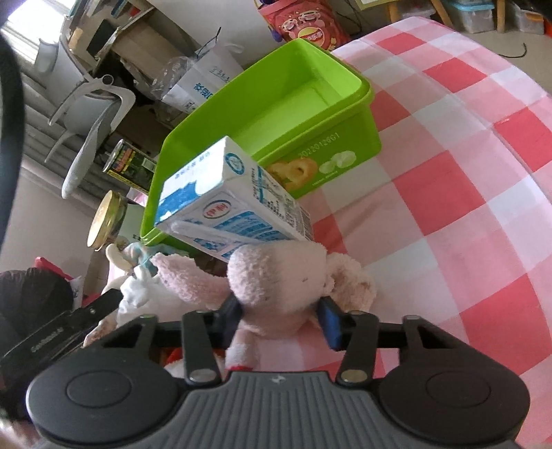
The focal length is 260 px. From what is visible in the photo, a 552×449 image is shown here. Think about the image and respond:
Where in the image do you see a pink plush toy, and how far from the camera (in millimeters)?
(279, 276), 118 millimeters

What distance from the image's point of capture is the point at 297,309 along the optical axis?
4.80 inches

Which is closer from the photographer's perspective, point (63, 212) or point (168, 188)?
point (168, 188)

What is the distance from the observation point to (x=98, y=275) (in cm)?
145.2

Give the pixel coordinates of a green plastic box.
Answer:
(297, 114)

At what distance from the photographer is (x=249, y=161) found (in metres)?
0.15

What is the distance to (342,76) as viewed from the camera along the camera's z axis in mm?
192

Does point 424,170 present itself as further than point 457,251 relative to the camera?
Yes

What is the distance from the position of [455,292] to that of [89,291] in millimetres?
1904

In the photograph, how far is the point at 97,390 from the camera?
41 mm

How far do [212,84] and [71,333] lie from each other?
1.04 m

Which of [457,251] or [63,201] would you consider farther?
[63,201]

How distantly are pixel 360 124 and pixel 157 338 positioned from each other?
18.4cm

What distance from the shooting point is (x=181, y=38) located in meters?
0.99

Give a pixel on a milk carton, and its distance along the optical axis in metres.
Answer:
[235,204], 0.143 metres

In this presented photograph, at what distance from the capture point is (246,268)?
0.12 m

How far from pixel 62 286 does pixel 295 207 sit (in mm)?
1143

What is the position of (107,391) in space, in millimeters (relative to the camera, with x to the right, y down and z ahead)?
(-39, 35, 42)

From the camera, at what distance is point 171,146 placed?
1.129 ft

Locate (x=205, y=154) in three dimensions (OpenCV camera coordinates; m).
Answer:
(-0.045, -0.053, 0.149)
